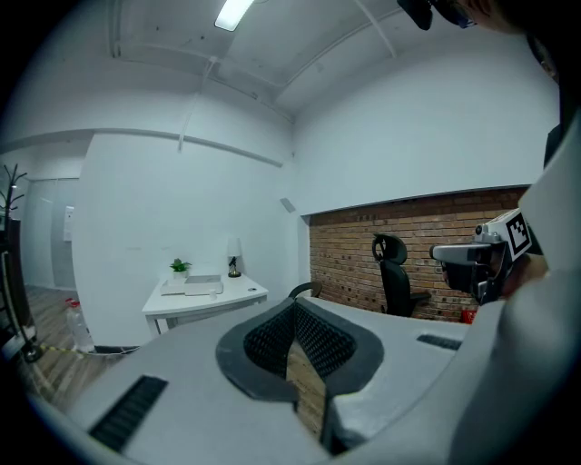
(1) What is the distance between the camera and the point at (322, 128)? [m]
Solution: The depth is 1.48 m.
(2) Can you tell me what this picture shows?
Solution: A wide fisheye view from a gripper shows a white-walled room with a small white desk holding a plant and a lamp, a dark office chair, and a brick-patterned wall section.
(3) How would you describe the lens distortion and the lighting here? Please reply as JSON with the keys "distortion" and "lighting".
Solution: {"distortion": "strong fisheye curvature with dark corners", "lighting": "indoor, cool-toned, with a lit ceiling light"}
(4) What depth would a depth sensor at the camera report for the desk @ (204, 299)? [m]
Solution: Roughly 0.73 m.
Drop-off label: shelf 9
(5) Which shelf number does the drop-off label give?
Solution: The label gives shelf 9.
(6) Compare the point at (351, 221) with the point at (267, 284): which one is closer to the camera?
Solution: The point at (351, 221) is nearer.
